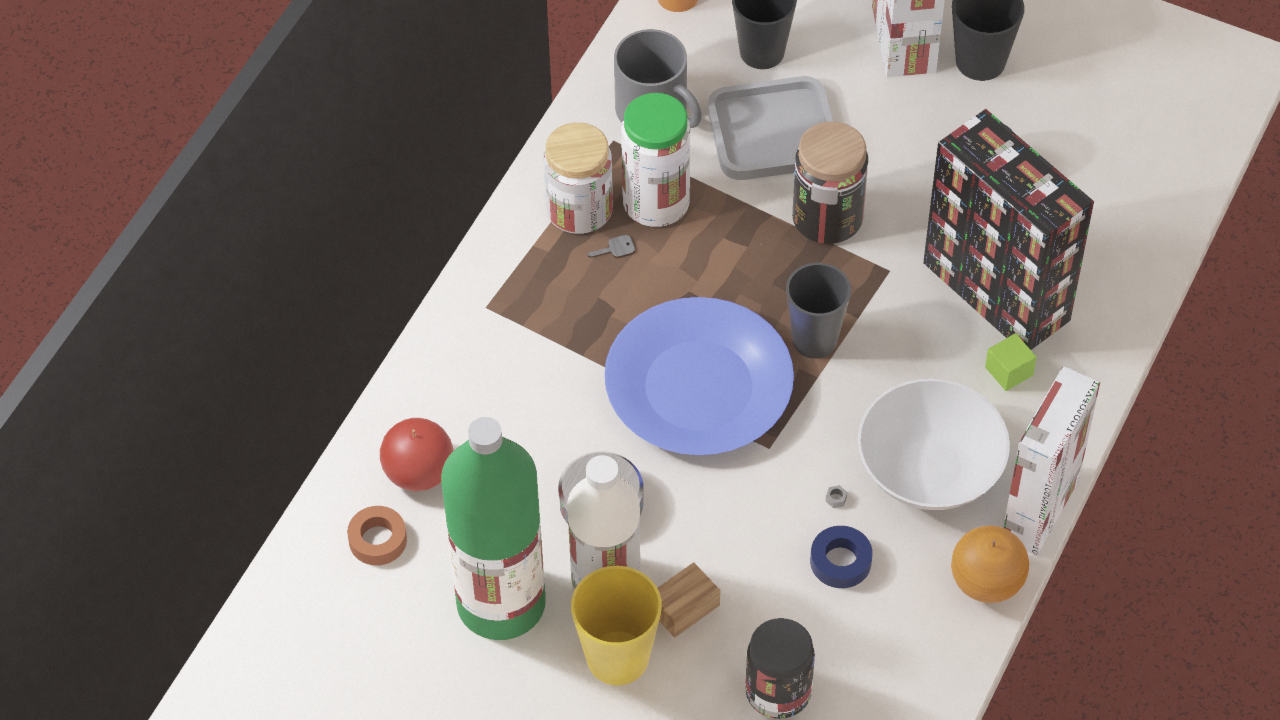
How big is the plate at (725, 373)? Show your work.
True span ≈ 19.3 cm
Opposite edges: (605, 383), (792, 368)
Apparent span = √((792 - 605)² + (383 - 368)²) = 188 px
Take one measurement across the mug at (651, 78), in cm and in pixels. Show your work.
True span ≈ 7.7 cm
Opposite edges: (614, 78), (686, 78)
Apparent span = 686 - 614 = 72 px
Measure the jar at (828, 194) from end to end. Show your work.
True span ≈ 13.4 cm
Opposite edges: (826, 243), (833, 122)
Apparent span = √((833 - 826)² + (243 - 122)²) = 121 px
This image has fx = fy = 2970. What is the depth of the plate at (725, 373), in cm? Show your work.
Distance from the camera = focal length · true span / apparent span = 2970 · 19.3 / 188 = 304.9 cm
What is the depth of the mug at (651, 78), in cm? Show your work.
Distance from the camera = focal length · true span / apparent span = 2970 · 7.7 / 72 = 317.6 cm
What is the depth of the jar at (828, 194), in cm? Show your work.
Distance from the camera = focal length · true span / apparent span = 2970 · 13.4 / 121 = 328.9 cm
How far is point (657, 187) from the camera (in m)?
3.11
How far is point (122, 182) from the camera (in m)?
4.37
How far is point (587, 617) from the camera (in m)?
2.85
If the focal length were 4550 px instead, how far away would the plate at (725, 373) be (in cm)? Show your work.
Distance from the camera = focal length · true span / apparent span = 4550 · 19.3 / 188 = 467.1 cm
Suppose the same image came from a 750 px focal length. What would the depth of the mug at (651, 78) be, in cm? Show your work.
Distance from the camera = focal length · true span / apparent span = 750 · 7.7 / 72 = 80.2 cm
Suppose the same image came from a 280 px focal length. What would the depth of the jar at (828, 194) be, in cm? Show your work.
Distance from the camera = focal length · true span / apparent span = 280 · 13.4 / 121 = 31.0 cm
